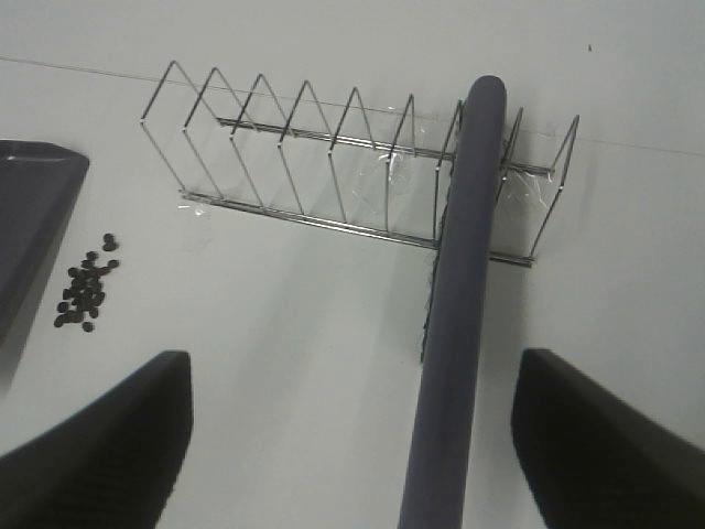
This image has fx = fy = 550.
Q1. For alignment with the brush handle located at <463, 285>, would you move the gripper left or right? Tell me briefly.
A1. The lateral correction needed for the brush handle located at <463, 285> is to the right.

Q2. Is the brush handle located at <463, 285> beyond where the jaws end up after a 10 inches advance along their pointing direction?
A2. no

